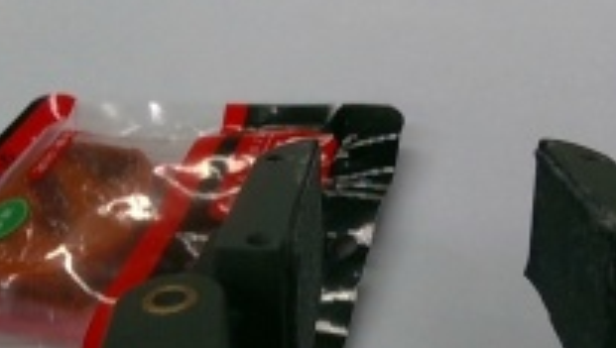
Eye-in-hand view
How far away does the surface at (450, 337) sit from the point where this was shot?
around 16 centimetres

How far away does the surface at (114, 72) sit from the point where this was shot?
around 31 centimetres

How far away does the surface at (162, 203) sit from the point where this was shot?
around 20 centimetres

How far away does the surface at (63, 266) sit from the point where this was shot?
around 19 centimetres

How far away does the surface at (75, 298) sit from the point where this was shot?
around 19 centimetres

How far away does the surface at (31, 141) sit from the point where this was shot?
around 25 centimetres

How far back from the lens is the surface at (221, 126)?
around 23 centimetres

